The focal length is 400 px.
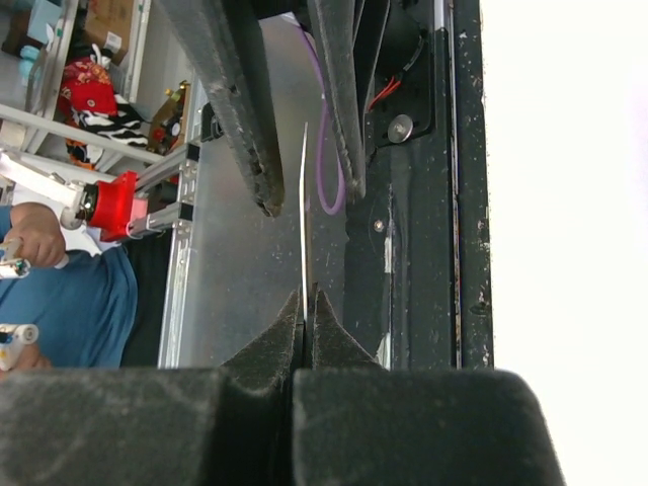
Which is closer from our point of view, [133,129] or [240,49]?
[240,49]

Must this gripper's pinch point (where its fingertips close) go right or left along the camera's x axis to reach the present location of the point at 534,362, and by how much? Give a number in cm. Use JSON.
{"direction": "right", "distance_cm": 15.7}

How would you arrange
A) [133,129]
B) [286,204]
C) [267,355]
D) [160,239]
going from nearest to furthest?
[267,355], [286,204], [160,239], [133,129]

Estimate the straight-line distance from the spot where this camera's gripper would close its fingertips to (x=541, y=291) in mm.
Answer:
217

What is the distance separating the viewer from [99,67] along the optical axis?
70.18 inches

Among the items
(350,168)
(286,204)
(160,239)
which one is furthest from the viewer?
(160,239)

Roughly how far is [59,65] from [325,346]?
2.141 m

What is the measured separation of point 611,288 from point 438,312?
129 millimetres

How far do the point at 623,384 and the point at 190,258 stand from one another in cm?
63.4

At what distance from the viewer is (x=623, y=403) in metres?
0.246

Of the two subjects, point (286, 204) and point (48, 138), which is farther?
point (48, 138)

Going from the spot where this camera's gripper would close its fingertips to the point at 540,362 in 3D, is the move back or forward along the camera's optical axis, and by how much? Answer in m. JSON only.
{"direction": "forward", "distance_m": 0.135}

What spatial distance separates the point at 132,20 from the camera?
6.611 ft

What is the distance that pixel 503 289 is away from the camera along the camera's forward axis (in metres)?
0.310

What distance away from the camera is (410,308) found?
0.369 m

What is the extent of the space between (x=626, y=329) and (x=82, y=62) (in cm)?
215.8

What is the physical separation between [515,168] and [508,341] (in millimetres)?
137

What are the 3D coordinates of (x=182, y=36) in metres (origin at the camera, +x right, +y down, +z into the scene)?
(-0.035, -0.051, 0.096)

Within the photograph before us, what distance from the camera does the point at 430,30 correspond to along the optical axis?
40.1 cm

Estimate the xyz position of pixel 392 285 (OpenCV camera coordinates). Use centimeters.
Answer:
(6.4, 3.9, 38.7)

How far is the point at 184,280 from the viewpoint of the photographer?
2.327ft

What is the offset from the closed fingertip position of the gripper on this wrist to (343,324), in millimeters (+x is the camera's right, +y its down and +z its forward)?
(24, 64, 272)

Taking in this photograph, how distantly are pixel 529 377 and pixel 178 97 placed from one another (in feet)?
6.856

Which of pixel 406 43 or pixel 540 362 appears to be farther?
pixel 406 43

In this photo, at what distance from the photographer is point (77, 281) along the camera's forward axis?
2.933 feet

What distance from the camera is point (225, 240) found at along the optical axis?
63.1cm

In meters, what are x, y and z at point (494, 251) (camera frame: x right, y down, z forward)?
(0.136, 0.005, 0.321)
